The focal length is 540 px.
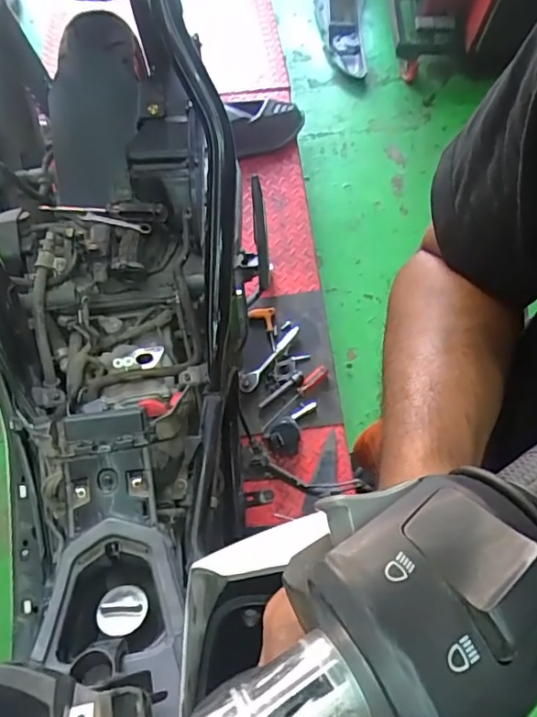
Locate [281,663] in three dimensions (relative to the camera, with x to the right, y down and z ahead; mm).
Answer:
(3, 71, 126)

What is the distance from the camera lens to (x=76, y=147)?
999 mm

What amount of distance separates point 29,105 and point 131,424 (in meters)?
0.690

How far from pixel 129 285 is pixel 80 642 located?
20.40 inches

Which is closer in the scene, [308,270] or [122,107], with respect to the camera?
[122,107]

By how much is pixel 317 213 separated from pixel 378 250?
8.02 inches

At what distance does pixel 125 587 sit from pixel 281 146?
3.708 ft

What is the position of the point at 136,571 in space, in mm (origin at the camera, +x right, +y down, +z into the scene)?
(-155, 251, 636)

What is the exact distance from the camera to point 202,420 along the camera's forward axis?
739 mm

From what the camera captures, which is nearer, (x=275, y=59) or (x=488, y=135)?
(x=488, y=135)

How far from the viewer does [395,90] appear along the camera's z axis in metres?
1.540

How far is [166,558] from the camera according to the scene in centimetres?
58.0

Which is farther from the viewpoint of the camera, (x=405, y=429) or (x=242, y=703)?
(x=405, y=429)

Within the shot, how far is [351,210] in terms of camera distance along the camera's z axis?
1483 mm

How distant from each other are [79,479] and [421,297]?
0.454m

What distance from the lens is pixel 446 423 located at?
272 millimetres

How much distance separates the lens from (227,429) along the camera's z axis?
883 mm

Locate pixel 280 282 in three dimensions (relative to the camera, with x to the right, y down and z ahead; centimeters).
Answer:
(3.0, -18.4, 131.1)

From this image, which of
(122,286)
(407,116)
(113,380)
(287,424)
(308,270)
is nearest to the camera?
(113,380)

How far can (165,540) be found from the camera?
602 mm

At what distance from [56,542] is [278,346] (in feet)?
2.356

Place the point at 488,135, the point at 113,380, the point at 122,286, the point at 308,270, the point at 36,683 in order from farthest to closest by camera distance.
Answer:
the point at 308,270, the point at 122,286, the point at 113,380, the point at 488,135, the point at 36,683

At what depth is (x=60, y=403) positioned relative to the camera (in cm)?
75.1
